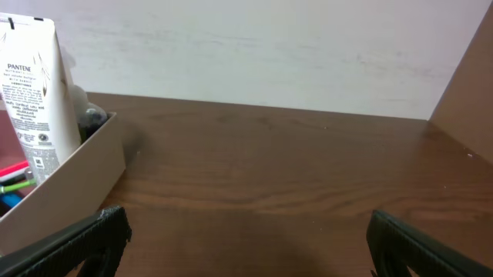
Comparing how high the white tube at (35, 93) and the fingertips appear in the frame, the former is higher.
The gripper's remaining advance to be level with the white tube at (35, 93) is 5.4 in.
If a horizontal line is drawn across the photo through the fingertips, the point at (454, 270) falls below it.
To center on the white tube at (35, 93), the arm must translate left.
